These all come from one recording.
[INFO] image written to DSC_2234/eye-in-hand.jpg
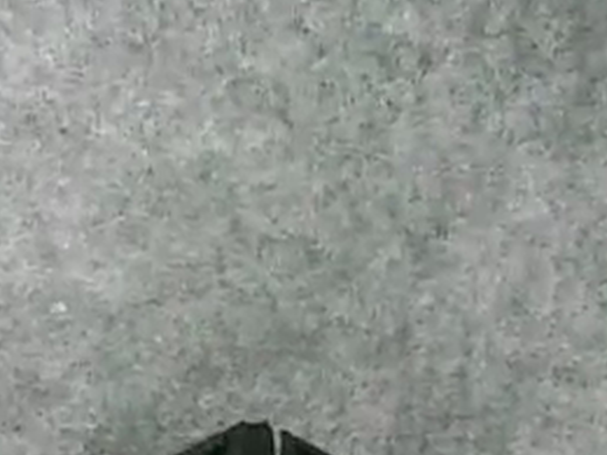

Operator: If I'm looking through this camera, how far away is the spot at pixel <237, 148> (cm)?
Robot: I'd estimate 19.3 cm.
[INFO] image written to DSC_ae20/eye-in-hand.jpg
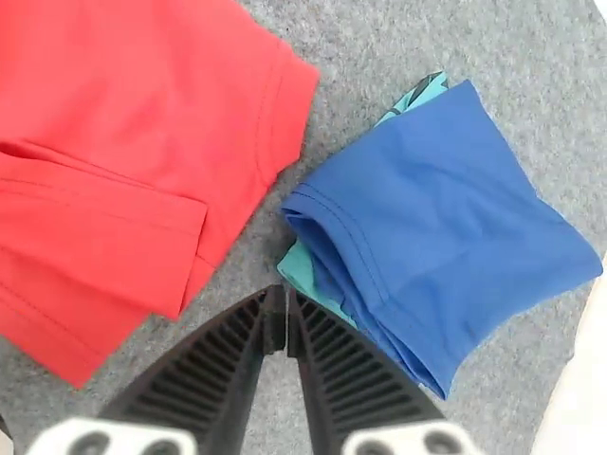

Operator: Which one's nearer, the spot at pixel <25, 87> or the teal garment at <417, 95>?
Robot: The nearer one is the spot at pixel <25, 87>.
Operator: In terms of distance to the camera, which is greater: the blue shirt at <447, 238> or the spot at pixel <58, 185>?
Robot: Probably the blue shirt at <447, 238>.
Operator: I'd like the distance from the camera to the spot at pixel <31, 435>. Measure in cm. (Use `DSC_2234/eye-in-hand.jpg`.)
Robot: Looks like 21.5 cm.
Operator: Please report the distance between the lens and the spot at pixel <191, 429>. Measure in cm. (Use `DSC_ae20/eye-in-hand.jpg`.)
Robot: Depth: 7.8 cm.
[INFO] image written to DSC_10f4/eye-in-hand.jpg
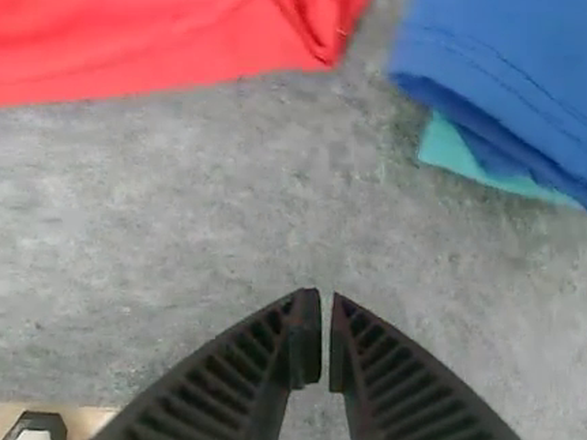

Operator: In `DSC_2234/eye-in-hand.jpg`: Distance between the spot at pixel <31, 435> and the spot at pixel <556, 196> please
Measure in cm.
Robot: Roughly 11.5 cm in a straight line.
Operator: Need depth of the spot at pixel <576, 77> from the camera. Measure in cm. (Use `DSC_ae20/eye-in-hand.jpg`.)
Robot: 41.3 cm or so.
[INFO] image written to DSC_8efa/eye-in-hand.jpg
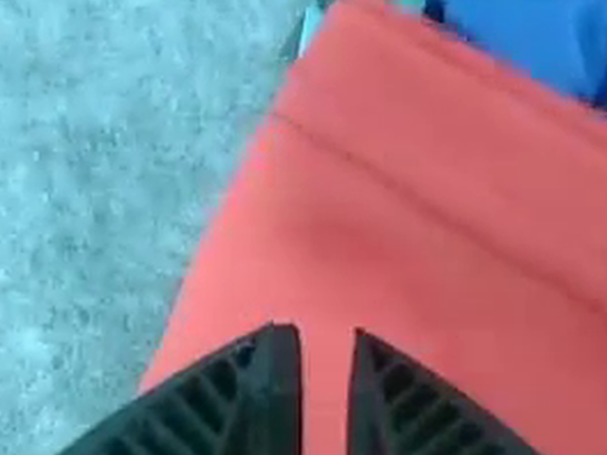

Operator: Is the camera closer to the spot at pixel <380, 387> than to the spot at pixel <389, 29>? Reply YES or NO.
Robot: YES.
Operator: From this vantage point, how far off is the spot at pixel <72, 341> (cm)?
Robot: That's 19.1 cm.
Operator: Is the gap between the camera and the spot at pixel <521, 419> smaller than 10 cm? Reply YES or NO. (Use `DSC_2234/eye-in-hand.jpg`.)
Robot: NO.
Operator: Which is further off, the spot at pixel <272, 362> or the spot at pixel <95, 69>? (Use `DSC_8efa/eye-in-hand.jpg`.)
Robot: the spot at pixel <95, 69>
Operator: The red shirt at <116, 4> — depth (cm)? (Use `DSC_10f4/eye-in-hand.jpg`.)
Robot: Close to 23.2 cm.
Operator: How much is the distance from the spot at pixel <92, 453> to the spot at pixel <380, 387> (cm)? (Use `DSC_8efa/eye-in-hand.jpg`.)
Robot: Roughly 3.3 cm.
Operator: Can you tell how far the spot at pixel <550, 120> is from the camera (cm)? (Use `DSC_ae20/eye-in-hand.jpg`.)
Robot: It's roughly 39.7 cm from the lens.
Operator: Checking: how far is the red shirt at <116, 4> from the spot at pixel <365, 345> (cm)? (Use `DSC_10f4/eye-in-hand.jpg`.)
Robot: About 17.2 cm, straight-line.
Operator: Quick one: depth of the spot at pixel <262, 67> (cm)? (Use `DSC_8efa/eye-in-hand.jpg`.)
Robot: Roughly 18.2 cm.
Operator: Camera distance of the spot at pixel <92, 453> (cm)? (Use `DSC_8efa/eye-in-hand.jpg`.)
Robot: It's about 10.7 cm away.
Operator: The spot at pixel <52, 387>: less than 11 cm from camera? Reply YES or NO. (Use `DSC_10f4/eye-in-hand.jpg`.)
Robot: NO.
